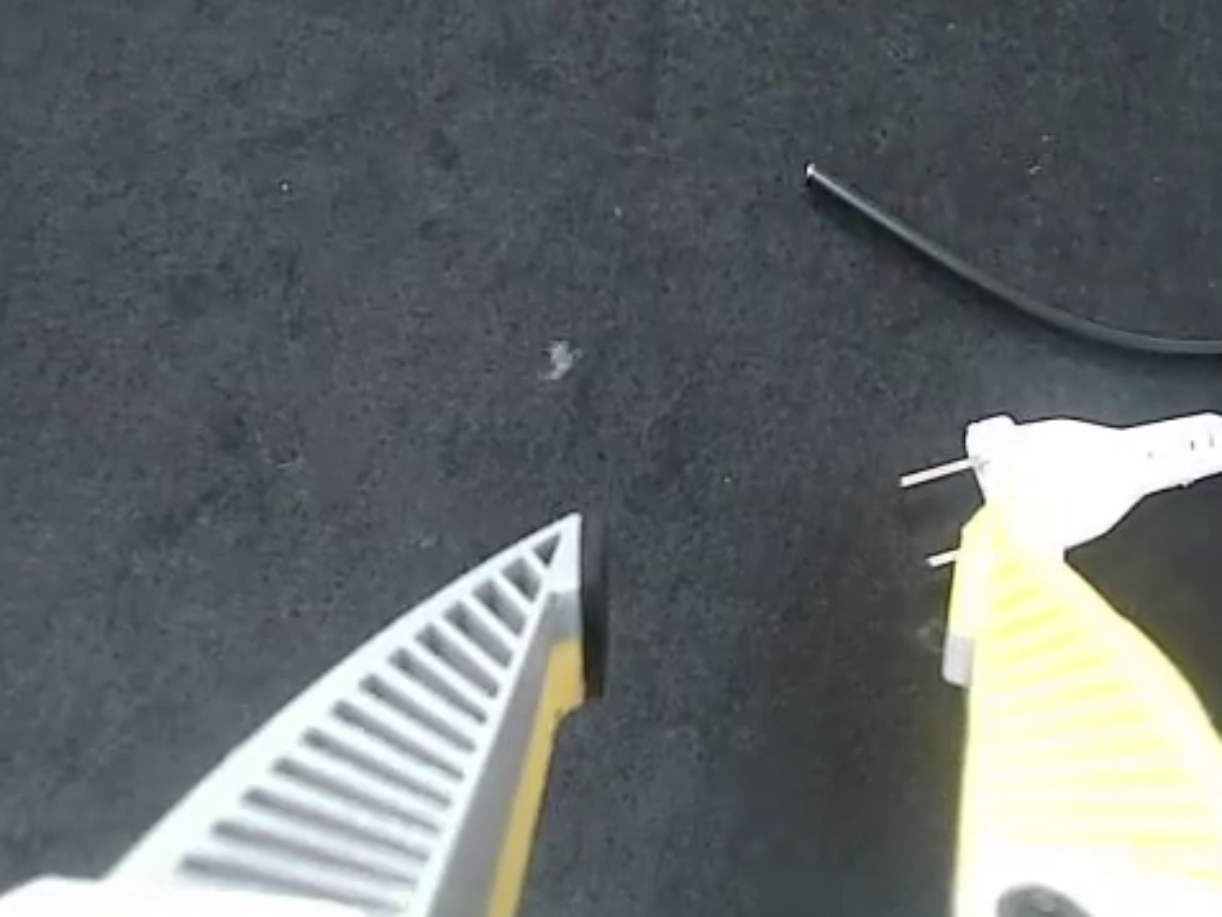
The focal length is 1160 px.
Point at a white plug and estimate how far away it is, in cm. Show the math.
Position in the image: (1067, 480)
Edge pixels: (1102, 425), (1103, 535)
Apparent span = sqrt((1103 - 1102)**2 + (535 - 425)**2) = 110 px
Real span ~ 1.7 cm
Distance from the camera = focal length * real span / apparent span = 1160 * 1.7 / 110 = 17.9 cm
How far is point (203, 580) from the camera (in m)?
0.180
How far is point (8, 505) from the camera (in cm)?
18.3
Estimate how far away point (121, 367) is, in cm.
18.8
